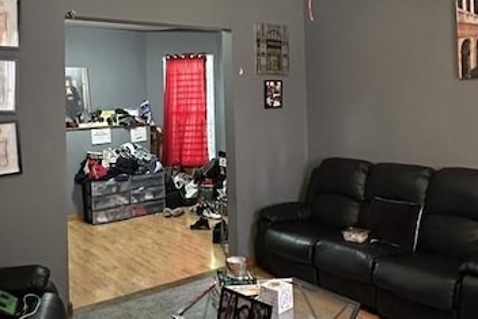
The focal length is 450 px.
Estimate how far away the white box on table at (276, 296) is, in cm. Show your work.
Edges: (277, 278), (277, 314)
Real size ≈ 17.5 cm
Size in the image = 314 - 278 = 36 px
Depth = focal length × real size / size in the image = 450 × 17.5 / 36 = 218.8 cm
